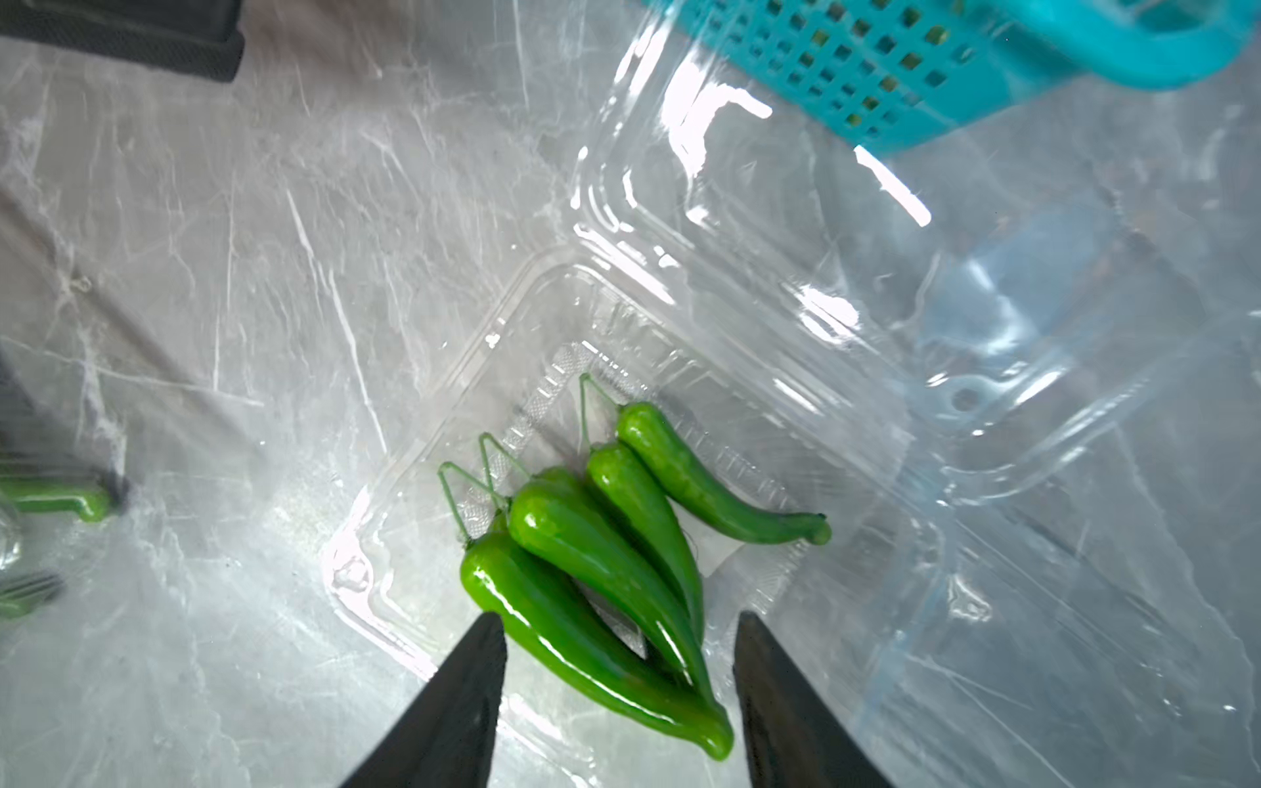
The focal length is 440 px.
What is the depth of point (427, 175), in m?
0.206
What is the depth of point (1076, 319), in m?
0.223
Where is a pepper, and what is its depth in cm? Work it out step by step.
Position in the image: (619, 474)
Edges: (600, 446), (702, 597)
Apparent size = √((702 - 600)² + (597 - 446)²) = 182 px
Actual size ≈ 7.0 cm
Distance = focal length × actual size / apparent size = 440 × 7.0 / 182 = 16.9 cm
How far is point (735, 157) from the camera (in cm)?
21.9
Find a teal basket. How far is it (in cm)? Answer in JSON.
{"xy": [900, 69], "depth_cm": 17.2}
